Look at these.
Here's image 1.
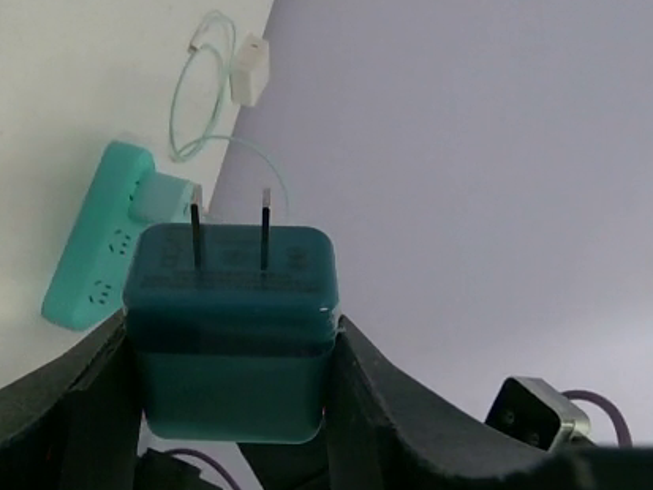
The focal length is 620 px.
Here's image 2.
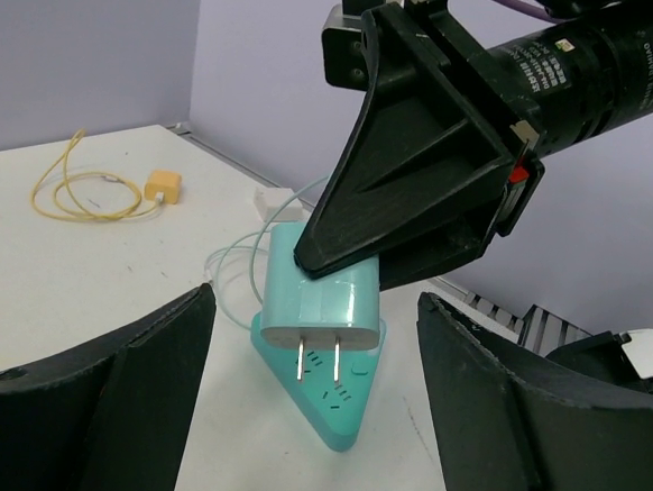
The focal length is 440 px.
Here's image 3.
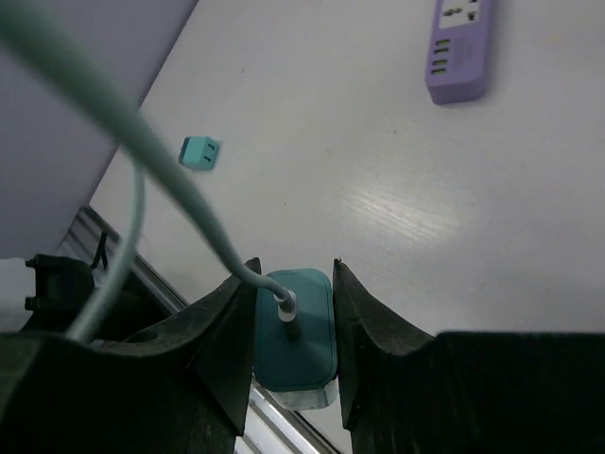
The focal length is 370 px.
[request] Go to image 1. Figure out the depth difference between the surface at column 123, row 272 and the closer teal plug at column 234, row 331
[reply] 0.373 metres
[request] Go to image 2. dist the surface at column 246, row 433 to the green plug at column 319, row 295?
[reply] 0.265 metres
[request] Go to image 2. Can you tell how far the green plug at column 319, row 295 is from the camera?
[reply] 0.151 metres
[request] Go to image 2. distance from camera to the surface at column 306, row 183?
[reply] 0.779 metres
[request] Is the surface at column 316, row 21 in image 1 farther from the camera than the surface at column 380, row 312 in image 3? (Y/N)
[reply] Y
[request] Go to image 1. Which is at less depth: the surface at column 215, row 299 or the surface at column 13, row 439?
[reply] The surface at column 13, row 439
